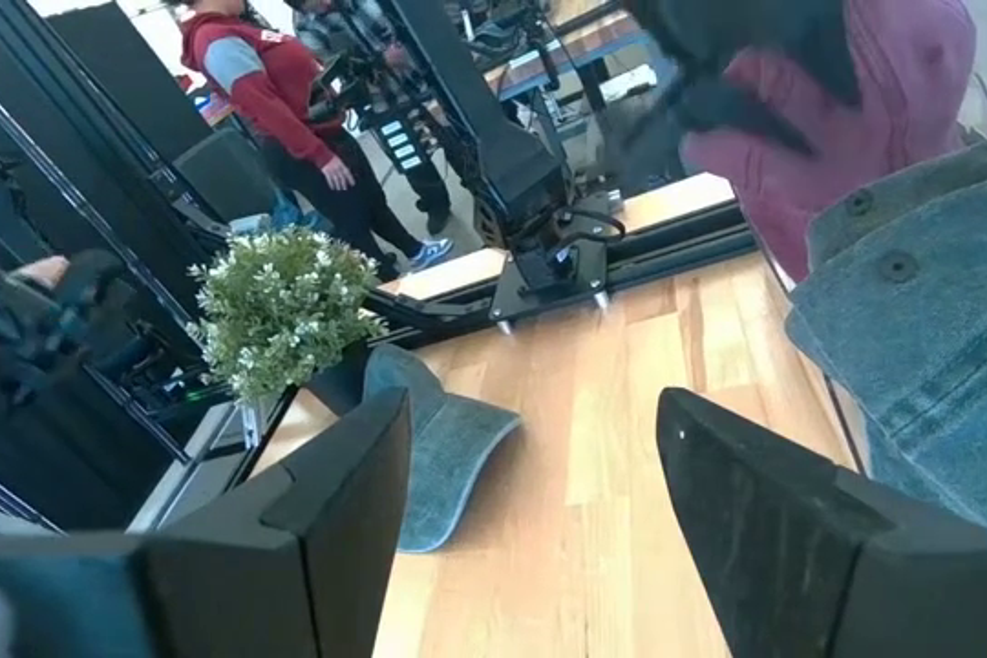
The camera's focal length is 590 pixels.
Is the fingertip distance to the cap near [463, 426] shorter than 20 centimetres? no
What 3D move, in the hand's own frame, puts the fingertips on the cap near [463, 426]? 1.7 centimetres left / 18.2 centimetres down / 31.7 centimetres forward
